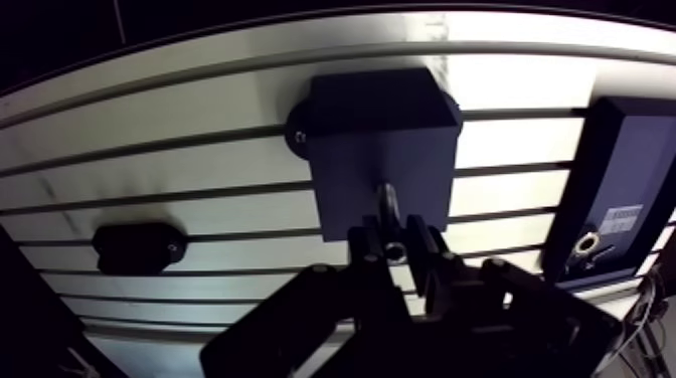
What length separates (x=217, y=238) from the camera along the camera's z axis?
0.337 metres

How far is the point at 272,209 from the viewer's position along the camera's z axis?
309 mm

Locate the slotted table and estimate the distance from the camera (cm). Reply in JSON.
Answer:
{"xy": [201, 171], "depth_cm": 28.4}

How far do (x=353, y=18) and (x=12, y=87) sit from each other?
276 millimetres

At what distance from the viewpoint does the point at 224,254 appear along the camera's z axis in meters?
0.346

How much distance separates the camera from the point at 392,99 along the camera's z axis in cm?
20.0

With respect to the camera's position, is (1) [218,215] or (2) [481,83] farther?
(1) [218,215]

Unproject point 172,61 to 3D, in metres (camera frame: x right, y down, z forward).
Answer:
(-0.098, -0.085, 0.226)

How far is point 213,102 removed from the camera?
0.809 ft

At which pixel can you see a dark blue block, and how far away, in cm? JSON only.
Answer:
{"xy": [377, 131], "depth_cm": 18.0}

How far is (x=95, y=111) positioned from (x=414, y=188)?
9.11 inches

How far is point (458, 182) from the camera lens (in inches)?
11.33

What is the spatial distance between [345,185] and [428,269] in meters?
0.075

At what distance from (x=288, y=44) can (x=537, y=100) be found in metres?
0.175

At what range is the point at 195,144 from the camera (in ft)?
0.887

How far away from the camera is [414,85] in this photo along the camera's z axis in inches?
8.21

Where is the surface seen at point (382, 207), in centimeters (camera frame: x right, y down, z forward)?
(2.9, 0.7, 18.5)

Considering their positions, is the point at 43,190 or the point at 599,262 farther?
the point at 599,262

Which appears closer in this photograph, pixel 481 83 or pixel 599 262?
pixel 481 83
